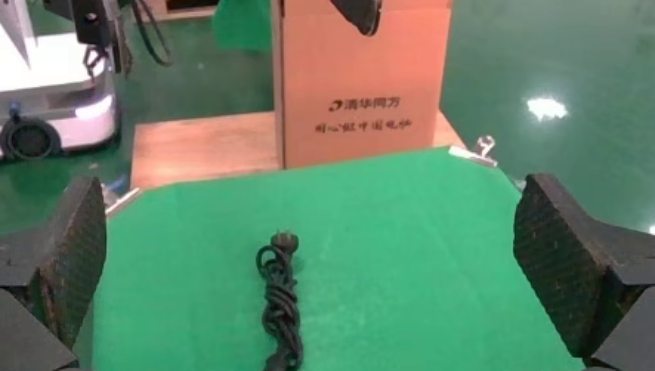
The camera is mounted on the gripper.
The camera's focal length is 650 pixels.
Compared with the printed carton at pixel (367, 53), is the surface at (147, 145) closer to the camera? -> nope
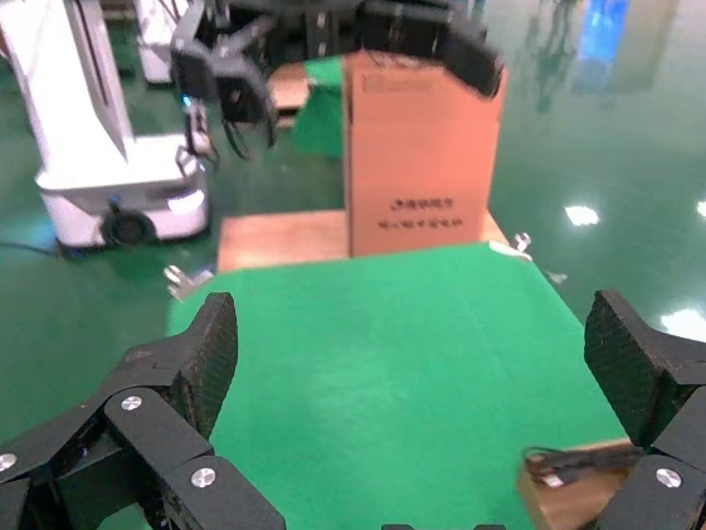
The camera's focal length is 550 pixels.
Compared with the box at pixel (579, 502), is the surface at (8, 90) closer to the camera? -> nope
